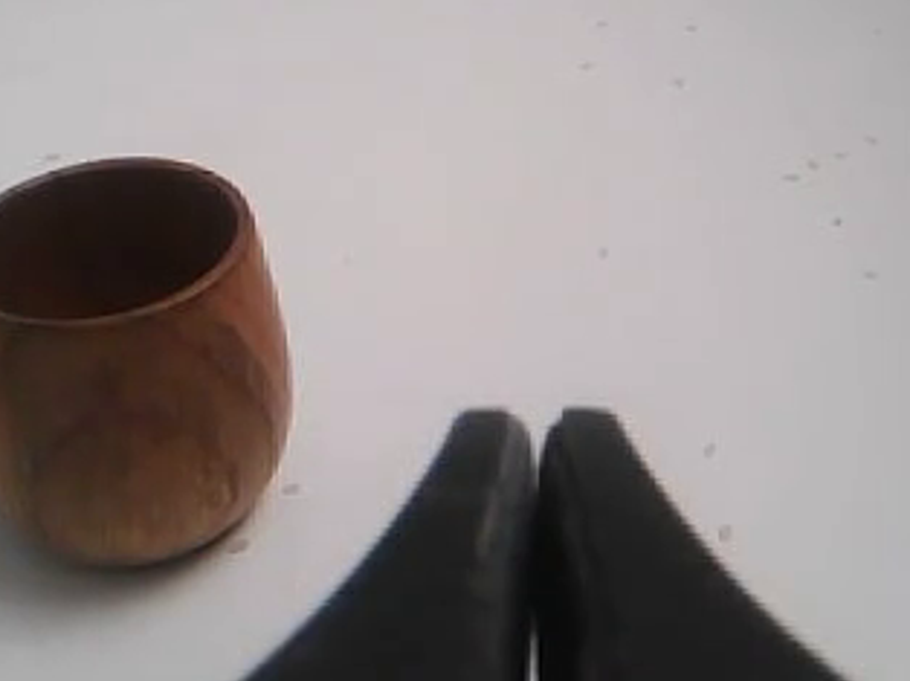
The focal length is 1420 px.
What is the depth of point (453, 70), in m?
0.547
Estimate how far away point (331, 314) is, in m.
0.424
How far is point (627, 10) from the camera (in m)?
0.590
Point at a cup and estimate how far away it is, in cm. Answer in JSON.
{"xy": [120, 360], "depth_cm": 30.9}
